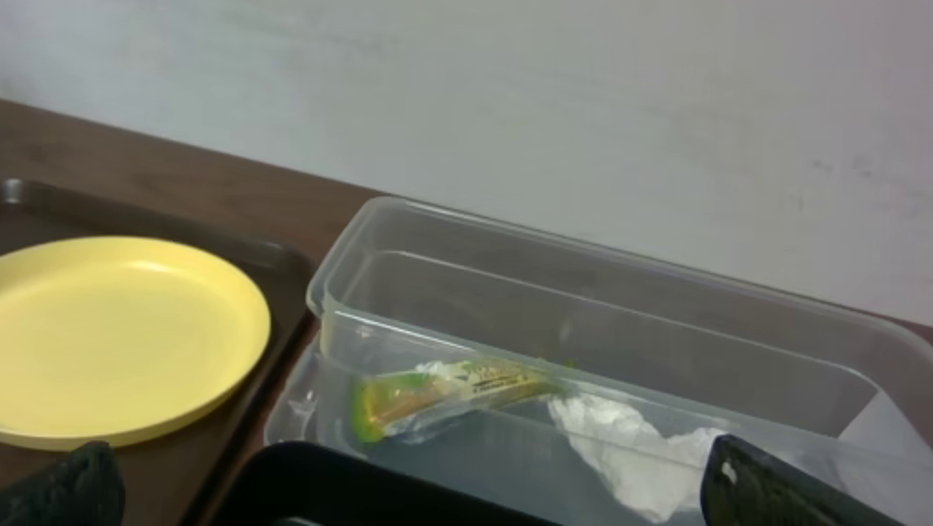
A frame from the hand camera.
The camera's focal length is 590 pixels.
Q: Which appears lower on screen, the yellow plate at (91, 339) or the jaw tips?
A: The jaw tips.
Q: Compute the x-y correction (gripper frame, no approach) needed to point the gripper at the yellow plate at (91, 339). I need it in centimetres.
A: Left 18.3 cm; down 10.6 cm.
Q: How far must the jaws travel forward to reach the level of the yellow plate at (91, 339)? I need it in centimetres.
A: 22.6 cm.
